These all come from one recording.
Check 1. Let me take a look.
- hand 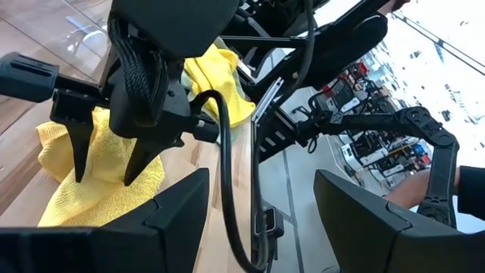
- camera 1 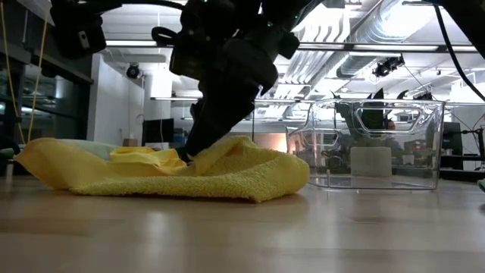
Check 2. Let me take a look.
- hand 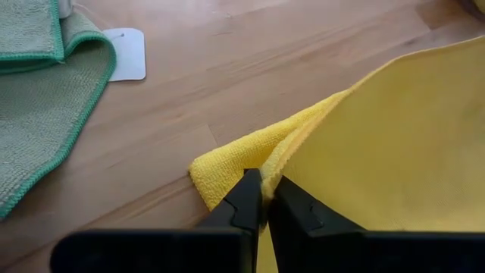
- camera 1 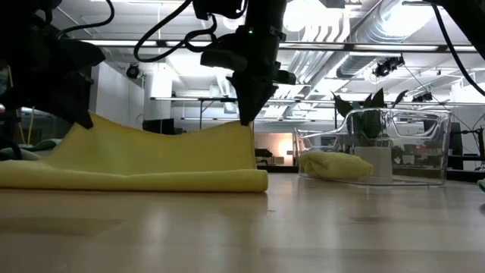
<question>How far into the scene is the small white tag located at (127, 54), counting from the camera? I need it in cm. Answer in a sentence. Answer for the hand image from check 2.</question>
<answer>The small white tag located at (127, 54) has a depth from the camera of 20 cm.</answer>
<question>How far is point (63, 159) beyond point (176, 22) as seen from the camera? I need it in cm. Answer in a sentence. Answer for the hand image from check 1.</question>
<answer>The difference in camera distance, point (63, 159) minus point (176, 22), is 11 cm.</answer>
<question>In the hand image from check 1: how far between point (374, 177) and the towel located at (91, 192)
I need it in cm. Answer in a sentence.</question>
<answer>The vector from point (374, 177) to the towel located at (91, 192) has a length of 498 cm.</answer>
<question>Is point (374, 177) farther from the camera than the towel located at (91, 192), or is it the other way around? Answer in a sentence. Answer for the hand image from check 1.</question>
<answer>Ranking point (374, 177) and the towel located at (91, 192) by depth, the farther comes out as point (374, 177).</answer>
